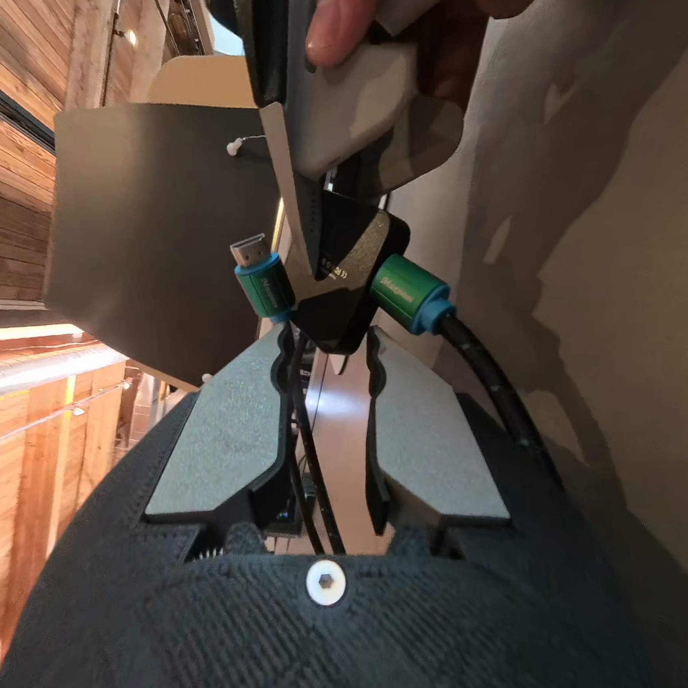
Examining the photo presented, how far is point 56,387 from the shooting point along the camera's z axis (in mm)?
3513

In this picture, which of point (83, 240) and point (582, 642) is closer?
point (582, 642)

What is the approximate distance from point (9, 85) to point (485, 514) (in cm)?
449.4

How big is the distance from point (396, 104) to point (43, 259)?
4.713 meters

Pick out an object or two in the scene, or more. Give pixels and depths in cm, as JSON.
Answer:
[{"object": "dark panel", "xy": [153, 229], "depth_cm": 37.0}, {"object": "switch", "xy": [365, 246], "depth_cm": 13.0}]

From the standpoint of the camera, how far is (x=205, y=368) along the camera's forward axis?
0.353 m

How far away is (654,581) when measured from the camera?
0.065 meters

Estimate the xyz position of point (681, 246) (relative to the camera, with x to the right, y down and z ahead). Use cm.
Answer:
(7.3, -2.1, 7.5)

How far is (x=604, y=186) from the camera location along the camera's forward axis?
0.097m

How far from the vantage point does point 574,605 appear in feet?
0.167

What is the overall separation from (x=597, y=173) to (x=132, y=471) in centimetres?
14.7

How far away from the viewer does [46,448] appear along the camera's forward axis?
3.547 meters

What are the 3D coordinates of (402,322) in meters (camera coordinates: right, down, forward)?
(0.020, -0.007, 0.117)

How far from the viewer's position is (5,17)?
2.588 meters

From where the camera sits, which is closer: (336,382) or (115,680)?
(115,680)

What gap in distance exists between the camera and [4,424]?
319.3cm

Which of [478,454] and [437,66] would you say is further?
[437,66]

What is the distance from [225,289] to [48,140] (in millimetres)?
3788
